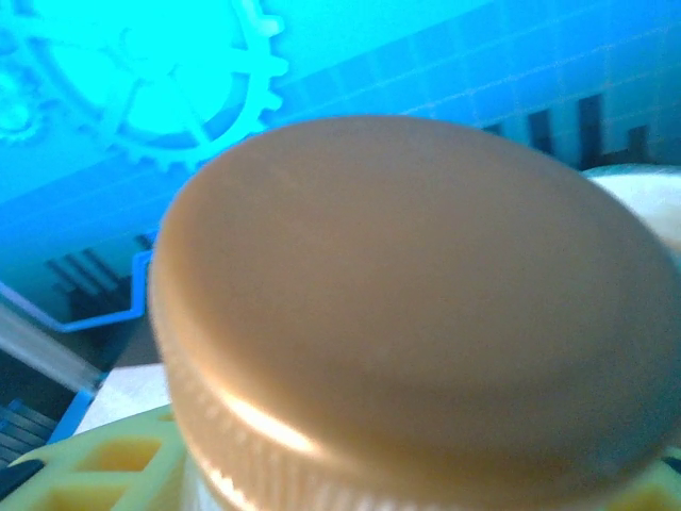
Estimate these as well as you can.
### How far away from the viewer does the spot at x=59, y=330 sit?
The camera is 0.803 metres from the spot at x=59, y=330.

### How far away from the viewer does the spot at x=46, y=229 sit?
The camera is 0.601 metres from the spot at x=46, y=229.

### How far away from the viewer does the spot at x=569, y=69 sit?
The camera is 0.358 metres from the spot at x=569, y=69.

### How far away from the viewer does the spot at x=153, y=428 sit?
The camera is 0.071 metres from the spot at x=153, y=428.

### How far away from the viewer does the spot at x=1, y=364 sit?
The camera is 0.776 metres from the spot at x=1, y=364.

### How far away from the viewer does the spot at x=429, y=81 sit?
The camera is 0.382 metres from the spot at x=429, y=81.

